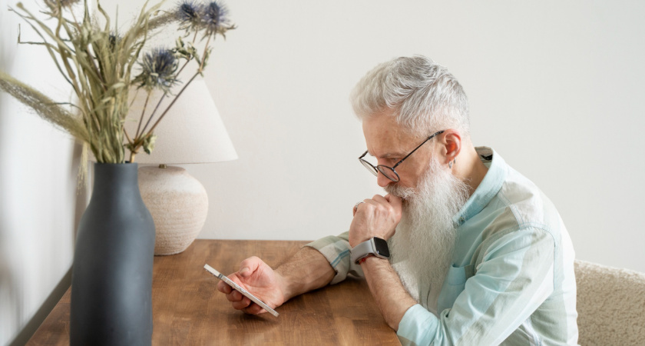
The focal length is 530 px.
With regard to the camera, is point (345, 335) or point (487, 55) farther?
point (487, 55)

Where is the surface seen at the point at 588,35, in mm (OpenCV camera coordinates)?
(1069, -551, 2145)

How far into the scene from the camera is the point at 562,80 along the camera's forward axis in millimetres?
2158

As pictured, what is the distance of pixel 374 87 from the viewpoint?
4.52 feet

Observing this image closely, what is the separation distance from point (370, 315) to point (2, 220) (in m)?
0.76

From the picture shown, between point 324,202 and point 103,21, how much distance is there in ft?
3.34

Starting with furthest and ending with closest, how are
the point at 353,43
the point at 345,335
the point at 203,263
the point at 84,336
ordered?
the point at 353,43 → the point at 203,263 → the point at 345,335 → the point at 84,336

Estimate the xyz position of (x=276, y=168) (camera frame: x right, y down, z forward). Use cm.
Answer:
(-18, -2, 205)

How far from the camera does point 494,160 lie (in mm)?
1369

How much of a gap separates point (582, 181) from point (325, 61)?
119 cm

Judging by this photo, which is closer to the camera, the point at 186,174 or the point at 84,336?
the point at 84,336

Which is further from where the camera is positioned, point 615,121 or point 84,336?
point 615,121

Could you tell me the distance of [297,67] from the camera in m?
2.00

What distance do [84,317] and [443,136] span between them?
0.94 m

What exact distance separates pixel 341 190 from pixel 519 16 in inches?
38.7

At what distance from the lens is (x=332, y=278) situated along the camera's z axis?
56.9 inches

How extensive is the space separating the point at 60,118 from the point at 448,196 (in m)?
0.96

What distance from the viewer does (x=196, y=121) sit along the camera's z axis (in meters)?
1.58

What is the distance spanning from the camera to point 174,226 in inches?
62.9

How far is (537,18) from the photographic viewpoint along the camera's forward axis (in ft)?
6.93

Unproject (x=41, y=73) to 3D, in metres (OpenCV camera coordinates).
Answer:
(-0.59, -0.21, 1.11)

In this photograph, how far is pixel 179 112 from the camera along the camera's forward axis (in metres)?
1.56

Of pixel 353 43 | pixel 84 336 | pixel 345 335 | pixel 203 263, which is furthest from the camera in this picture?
pixel 353 43
